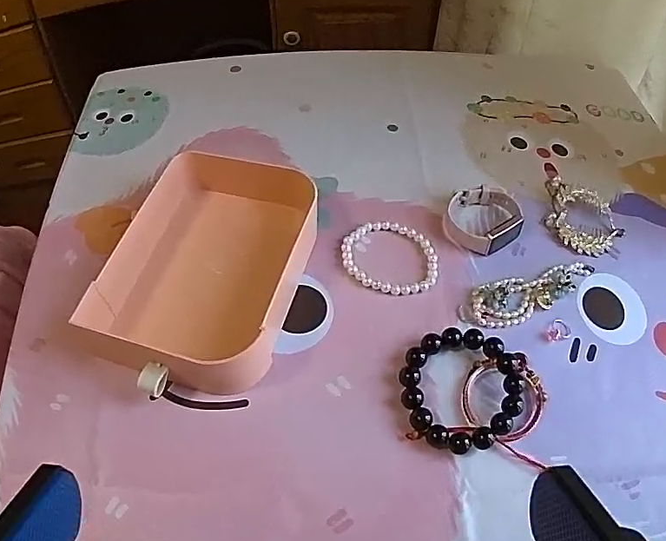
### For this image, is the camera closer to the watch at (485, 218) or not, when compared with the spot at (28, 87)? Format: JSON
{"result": true}

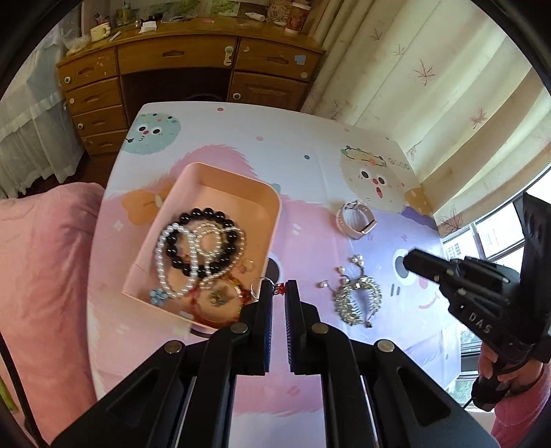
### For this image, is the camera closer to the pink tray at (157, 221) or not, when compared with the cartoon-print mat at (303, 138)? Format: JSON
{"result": true}

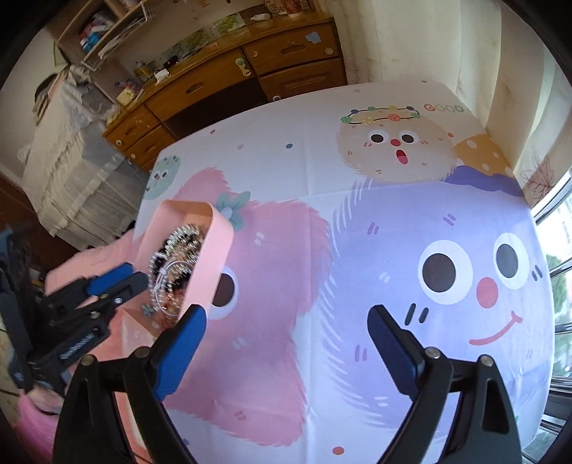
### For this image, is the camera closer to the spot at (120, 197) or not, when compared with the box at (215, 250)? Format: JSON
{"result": false}

